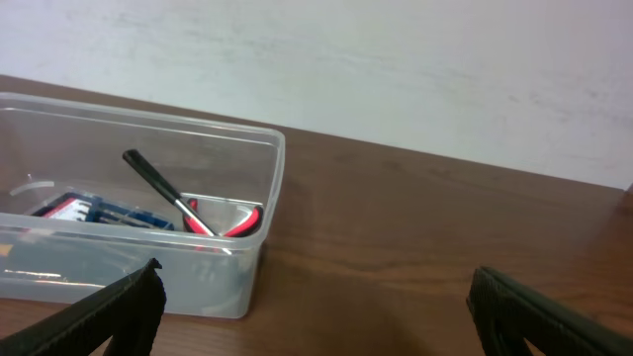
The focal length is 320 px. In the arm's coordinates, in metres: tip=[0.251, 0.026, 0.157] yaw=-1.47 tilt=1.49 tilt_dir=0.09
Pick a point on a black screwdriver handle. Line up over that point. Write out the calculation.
Black screwdriver handle: pixel (133, 156)
Spot straight below the gripper: below the image
Error right in the image ~ -0.177 m
Error up in the image ~ 0.230 m
Image right, in the arm's axes = (cos(yaw), sin(yaw)) = (cos(-1.47), sin(-1.47)) = (0.101, -0.995)
Image up, in the arm's axes = (-sin(yaw), cos(yaw)) = (0.995, 0.101)
Move = error right * image right + error up * image up = -0.177 * (0.101, -0.995) + 0.230 * (0.995, 0.101) = (0.211, 0.199) m
Goal = tip + move = (0.251, 0.026) + (0.211, 0.199) = (0.462, 0.225) m
Distance to move = sqrt(0.211**2 + 0.199**2) = 0.290 m
Lined up already (within 0.02 m)? 0.290 >= 0.02, so no
